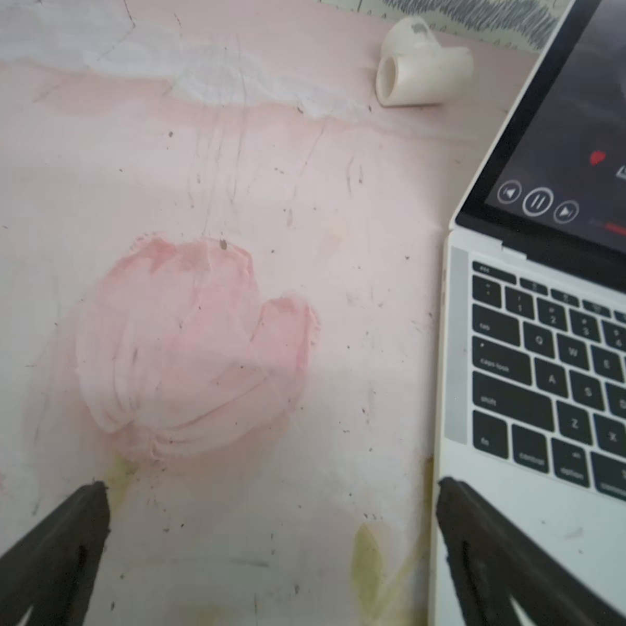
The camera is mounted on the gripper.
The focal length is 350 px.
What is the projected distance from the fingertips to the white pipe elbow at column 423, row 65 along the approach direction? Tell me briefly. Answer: Approx. 8.9 in.
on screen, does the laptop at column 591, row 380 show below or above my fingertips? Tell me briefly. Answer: In the picture, the laptop at column 591, row 380 is above the fingertips.
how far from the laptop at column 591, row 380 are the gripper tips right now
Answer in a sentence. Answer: It measures 7.2 in.
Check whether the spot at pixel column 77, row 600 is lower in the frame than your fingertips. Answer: Yes.
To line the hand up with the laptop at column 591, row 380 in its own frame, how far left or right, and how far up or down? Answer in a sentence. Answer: Move 6.4 in right and 1.0 in down.
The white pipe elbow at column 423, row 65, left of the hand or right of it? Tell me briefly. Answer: Confirmed: right.
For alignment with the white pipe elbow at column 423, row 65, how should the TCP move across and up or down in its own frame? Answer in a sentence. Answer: It's 4.1 in right and 4.6 in up.
